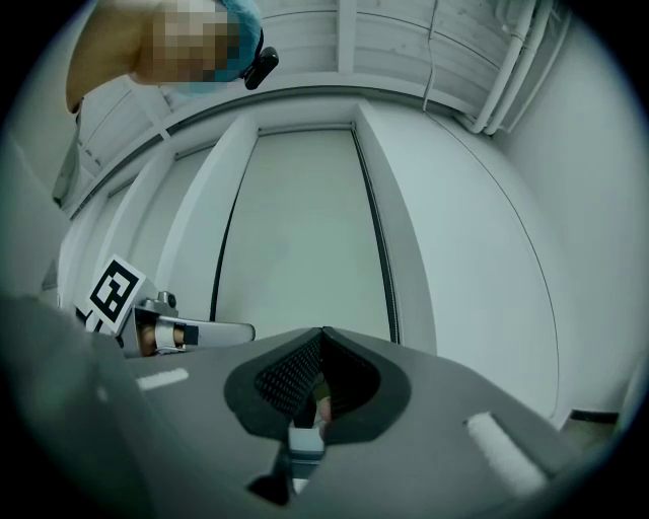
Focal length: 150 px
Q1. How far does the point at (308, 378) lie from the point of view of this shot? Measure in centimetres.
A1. Roughly 8.3 cm

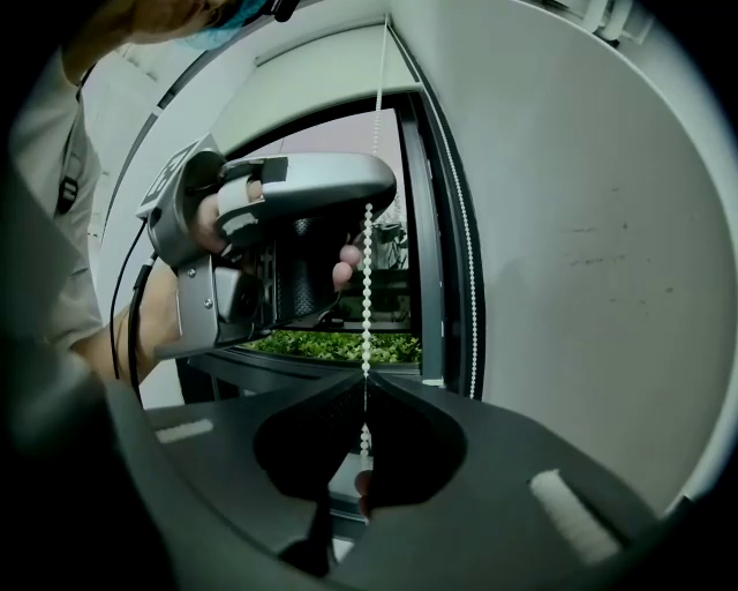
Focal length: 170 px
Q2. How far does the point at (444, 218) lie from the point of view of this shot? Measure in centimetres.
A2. Roughly 25.8 cm

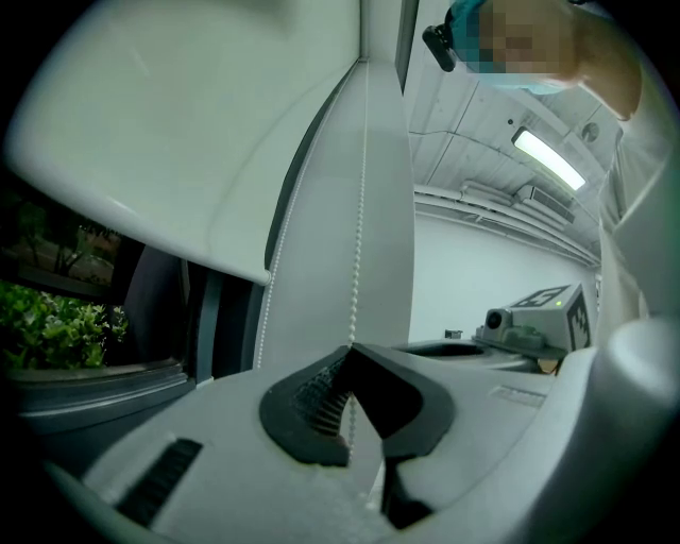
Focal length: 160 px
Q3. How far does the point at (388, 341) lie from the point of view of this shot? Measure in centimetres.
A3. Roughly 20.8 cm

